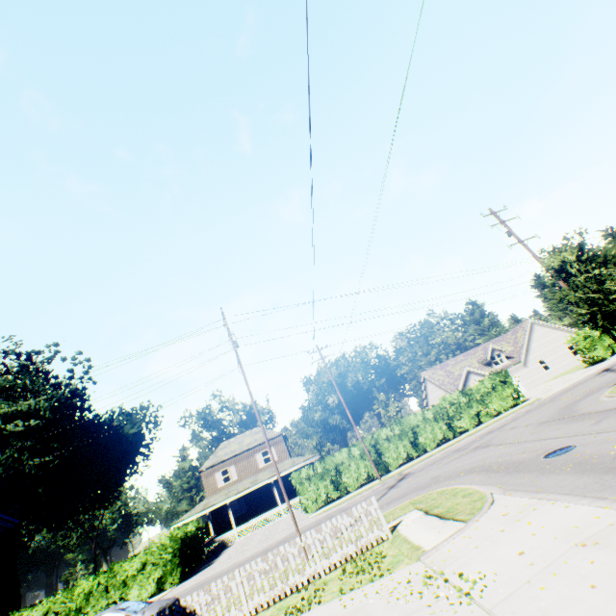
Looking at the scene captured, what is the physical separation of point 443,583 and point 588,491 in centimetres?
399

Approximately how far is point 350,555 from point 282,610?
103 inches

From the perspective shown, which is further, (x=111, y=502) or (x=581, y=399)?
(x=111, y=502)

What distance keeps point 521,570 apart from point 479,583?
790 millimetres

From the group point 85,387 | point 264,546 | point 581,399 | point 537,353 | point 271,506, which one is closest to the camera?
point 581,399

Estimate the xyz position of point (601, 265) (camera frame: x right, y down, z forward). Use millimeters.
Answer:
(13471, -1969, 14156)

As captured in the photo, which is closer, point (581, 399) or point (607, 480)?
point (607, 480)

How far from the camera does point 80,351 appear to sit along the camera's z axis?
4931 cm

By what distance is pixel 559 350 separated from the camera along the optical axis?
4109 centimetres

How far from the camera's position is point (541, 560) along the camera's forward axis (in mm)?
5410

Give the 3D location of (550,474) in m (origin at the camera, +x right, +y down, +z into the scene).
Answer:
(7.12, 4.91, 9.05)

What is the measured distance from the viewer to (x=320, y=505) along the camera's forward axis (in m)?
27.0

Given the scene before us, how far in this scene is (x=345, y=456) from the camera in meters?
25.6

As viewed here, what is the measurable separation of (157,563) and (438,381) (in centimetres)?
3536

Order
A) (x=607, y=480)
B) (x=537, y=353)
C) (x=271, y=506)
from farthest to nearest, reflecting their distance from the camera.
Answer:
(x=537, y=353)
(x=271, y=506)
(x=607, y=480)

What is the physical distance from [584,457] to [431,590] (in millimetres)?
6521

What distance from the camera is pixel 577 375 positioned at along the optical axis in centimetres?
2859

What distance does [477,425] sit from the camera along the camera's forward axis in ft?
93.2

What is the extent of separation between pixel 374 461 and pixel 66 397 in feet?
159

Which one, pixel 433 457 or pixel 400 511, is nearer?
pixel 400 511

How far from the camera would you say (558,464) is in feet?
31.3

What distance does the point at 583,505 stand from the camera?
6.52 metres

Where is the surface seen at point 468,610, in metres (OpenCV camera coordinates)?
(2.66, 5.03, 5.11)
